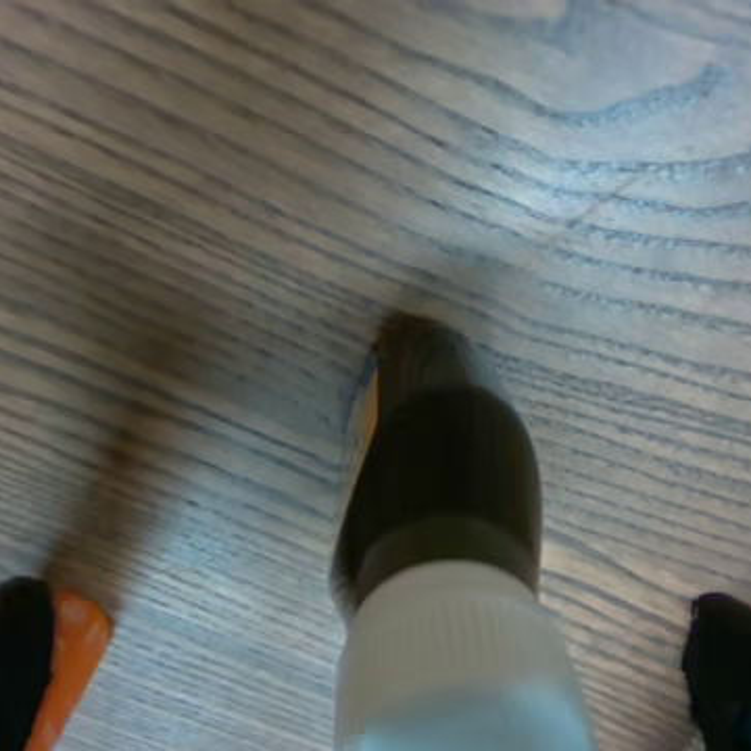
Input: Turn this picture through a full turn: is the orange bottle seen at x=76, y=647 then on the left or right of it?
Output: Left.
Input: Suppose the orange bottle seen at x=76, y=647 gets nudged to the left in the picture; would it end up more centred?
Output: No.
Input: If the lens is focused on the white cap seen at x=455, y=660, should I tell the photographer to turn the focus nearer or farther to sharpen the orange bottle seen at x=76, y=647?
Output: Farther.
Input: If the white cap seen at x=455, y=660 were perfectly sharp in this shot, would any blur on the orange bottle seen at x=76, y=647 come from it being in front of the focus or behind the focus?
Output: Behind the focus.
